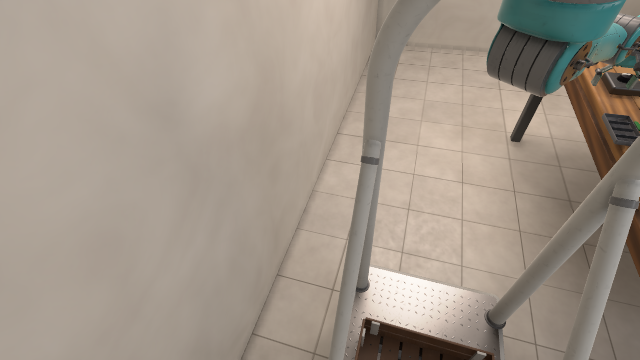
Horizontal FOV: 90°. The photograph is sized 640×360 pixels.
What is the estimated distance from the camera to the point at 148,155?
67.9cm

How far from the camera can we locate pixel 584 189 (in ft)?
6.355

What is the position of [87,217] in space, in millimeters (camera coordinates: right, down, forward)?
(-413, 67, 569)

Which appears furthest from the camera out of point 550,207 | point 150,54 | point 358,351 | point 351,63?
point 351,63

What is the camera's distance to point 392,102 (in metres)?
2.676

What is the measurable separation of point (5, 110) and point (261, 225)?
97.4cm

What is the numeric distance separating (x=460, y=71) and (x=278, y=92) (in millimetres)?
2344

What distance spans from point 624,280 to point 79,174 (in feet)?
7.146

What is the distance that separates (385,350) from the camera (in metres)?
1.150

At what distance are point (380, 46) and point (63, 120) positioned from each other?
54.4 centimetres

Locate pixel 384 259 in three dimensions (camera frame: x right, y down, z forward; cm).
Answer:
(33.9, 41.7, 168.2)

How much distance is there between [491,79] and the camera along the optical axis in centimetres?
284.6

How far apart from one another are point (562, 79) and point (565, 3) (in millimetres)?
124

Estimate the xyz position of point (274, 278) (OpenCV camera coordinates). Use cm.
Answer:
(-23.2, 50.2, 163.1)

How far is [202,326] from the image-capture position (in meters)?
1.024

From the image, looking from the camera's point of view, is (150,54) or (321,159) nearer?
(150,54)

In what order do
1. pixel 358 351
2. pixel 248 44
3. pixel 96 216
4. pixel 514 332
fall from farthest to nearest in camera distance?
1. pixel 514 332
2. pixel 358 351
3. pixel 248 44
4. pixel 96 216

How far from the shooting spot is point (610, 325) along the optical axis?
140.6 centimetres

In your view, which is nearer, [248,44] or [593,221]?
[593,221]

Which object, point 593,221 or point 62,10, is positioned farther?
point 593,221

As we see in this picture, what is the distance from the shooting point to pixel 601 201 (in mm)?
693

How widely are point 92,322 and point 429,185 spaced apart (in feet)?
5.963

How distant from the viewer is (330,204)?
195.5cm
